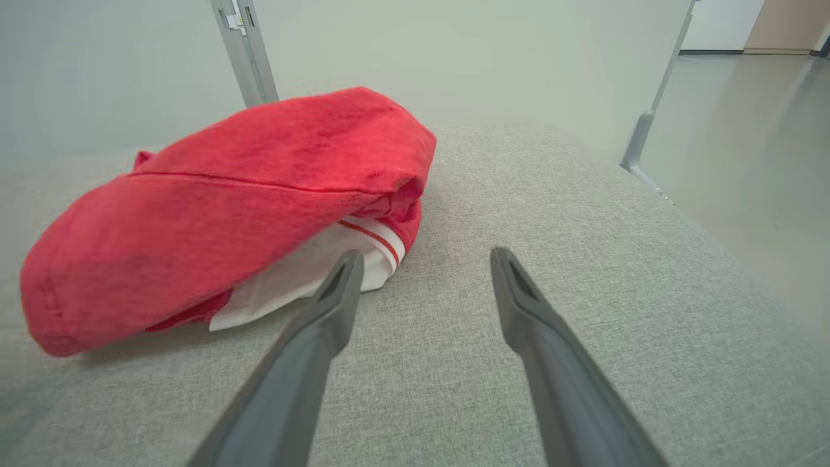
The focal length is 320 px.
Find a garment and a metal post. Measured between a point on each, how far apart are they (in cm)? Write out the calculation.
Garment: pixel (227, 214), depth ~ 15.4 cm
Metal post: pixel (242, 52), depth ~ 64.9 cm
Difference across the image ~ 45.0 cm
Depth difference = 64.9 - 15.4 = 49.5 cm
Straight-line distance = sqrt(difference across the image**2 + depth difference**2) = sqrt(45.0**2 + 49.5**2) = 66.9 cm
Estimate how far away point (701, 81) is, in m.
2.032
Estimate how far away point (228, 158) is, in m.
0.156
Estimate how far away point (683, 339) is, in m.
0.193
